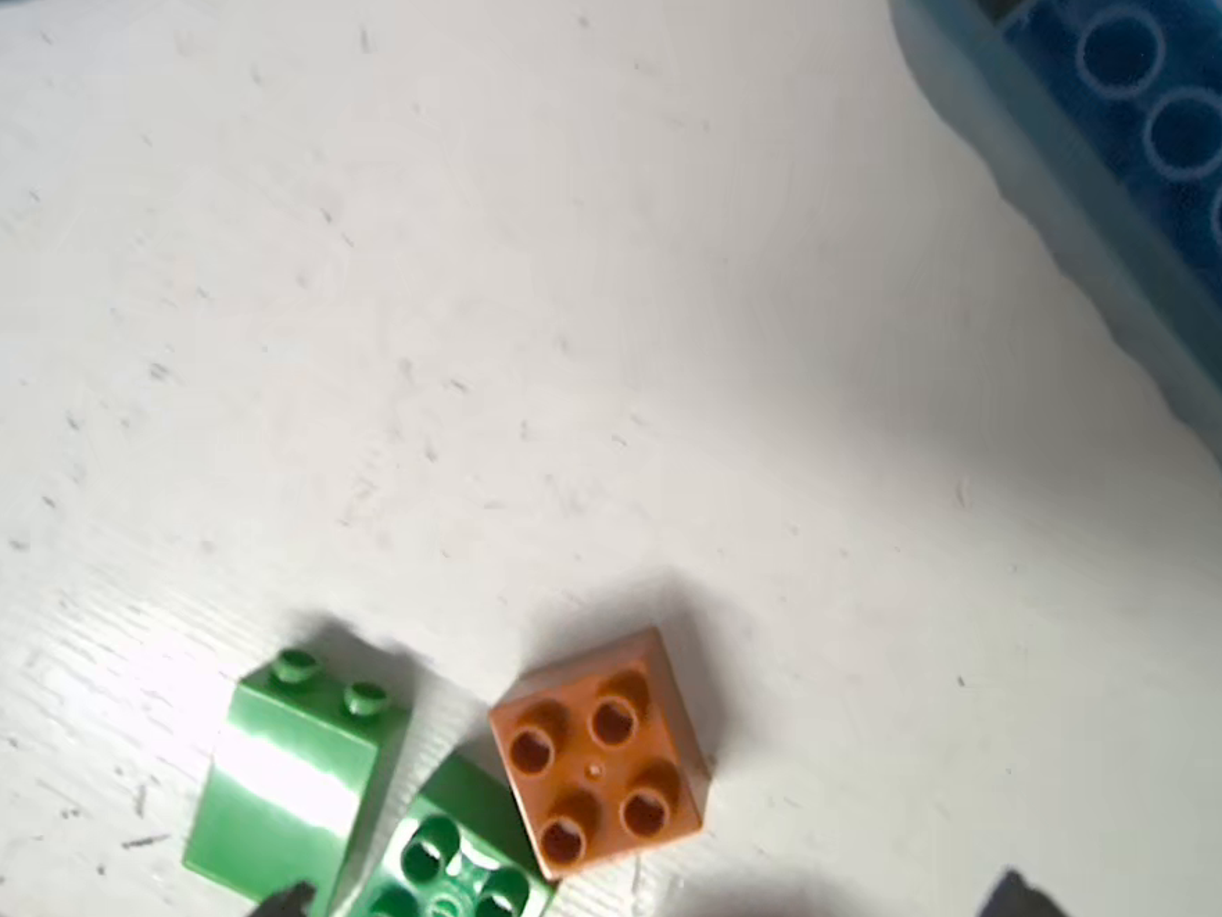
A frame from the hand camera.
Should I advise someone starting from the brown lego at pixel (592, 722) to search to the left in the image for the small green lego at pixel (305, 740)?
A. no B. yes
B
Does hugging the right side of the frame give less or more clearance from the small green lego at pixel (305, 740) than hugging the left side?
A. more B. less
A
